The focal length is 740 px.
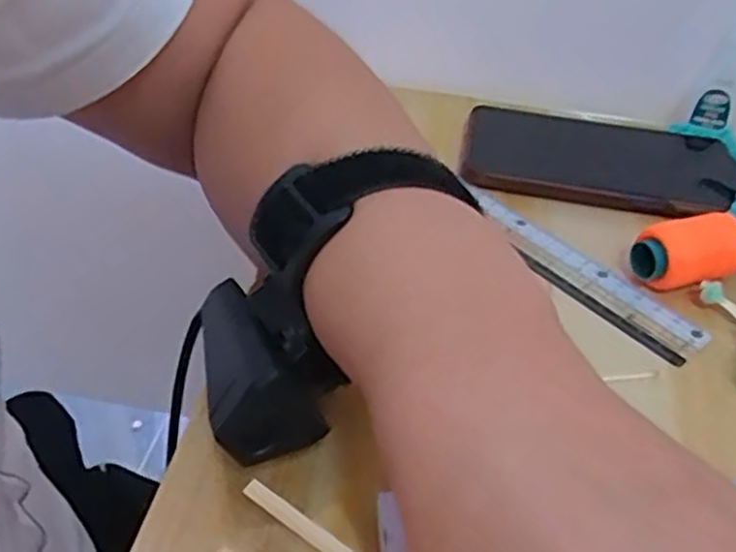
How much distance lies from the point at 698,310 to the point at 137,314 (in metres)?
0.358

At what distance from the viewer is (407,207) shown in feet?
0.713

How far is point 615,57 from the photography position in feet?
1.449

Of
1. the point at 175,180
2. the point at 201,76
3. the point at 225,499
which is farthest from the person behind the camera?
the point at 175,180

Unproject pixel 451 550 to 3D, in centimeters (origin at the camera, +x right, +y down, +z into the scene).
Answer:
(1.7, 5.6, 15.1)

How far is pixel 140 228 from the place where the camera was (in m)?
0.502

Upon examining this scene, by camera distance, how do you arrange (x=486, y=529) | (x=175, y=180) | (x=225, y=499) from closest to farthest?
(x=486, y=529) → (x=225, y=499) → (x=175, y=180)

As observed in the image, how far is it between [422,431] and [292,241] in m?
0.083

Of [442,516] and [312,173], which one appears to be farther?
[312,173]

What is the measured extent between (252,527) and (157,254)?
0.300 m

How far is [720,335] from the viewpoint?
1.067ft

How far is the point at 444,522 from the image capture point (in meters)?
0.152

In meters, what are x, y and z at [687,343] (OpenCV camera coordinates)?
(0.137, 0.029, 0.314)

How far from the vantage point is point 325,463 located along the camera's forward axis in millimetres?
257

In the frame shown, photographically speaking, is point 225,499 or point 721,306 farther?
point 721,306

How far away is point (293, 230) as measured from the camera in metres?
0.225

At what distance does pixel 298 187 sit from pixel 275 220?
1.3 centimetres

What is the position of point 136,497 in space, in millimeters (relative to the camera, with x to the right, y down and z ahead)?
(-151, 144, 486)

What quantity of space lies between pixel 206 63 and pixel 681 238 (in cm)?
21.6

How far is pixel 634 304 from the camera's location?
1.091 feet

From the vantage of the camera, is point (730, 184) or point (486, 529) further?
point (730, 184)

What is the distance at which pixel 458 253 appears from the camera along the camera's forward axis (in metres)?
0.208
